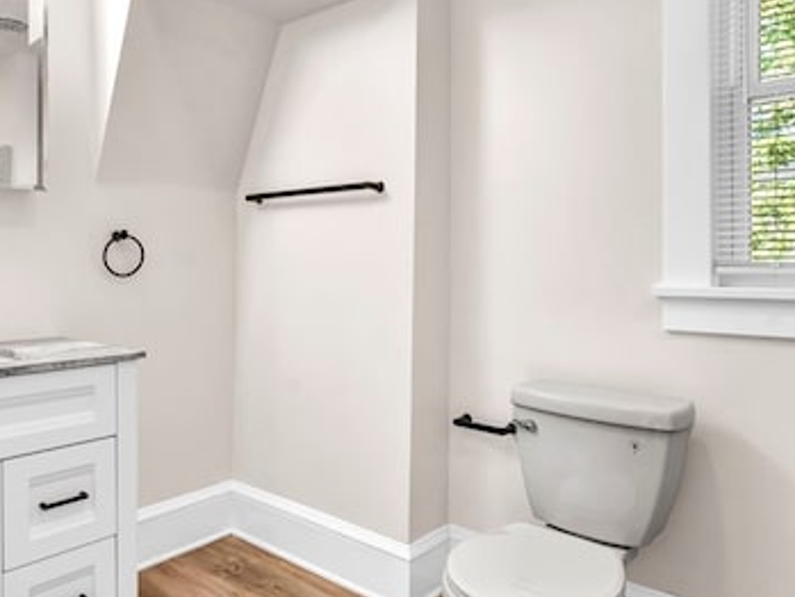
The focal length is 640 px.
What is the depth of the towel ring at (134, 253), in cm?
229.7
